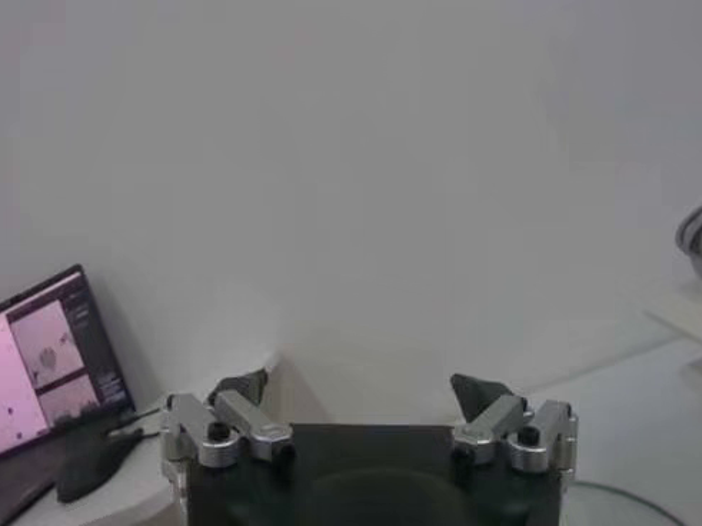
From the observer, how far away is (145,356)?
0.763 meters

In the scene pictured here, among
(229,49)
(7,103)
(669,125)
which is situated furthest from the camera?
(7,103)

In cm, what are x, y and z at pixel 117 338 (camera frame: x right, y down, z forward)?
(-38.5, 12.4, 76.5)

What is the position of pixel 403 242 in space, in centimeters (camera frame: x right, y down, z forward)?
(7.4, -2.9, 66.6)

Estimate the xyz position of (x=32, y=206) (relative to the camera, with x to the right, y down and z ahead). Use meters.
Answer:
(-0.517, -0.091, 0.747)

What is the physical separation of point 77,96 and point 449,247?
23.64 inches

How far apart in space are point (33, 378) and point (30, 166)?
343 millimetres

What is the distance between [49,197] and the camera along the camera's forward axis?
0.739 metres

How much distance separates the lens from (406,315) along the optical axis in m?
0.685

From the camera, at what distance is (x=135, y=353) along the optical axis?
765 millimetres

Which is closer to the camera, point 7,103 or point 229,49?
point 229,49

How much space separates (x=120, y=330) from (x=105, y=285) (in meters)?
0.079

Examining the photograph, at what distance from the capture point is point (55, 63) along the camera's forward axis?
69.8 centimetres

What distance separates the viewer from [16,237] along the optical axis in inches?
29.99

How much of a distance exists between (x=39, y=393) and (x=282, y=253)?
47.1cm

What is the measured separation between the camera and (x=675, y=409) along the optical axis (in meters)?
0.510

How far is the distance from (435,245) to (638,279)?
0.270m

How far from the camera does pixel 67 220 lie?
742 mm

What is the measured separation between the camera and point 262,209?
689 mm

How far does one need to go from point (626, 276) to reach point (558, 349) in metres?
0.132

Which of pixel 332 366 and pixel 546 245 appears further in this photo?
pixel 332 366

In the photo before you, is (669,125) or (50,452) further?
(50,452)

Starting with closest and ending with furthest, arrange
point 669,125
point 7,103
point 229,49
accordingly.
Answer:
point 669,125 → point 229,49 → point 7,103
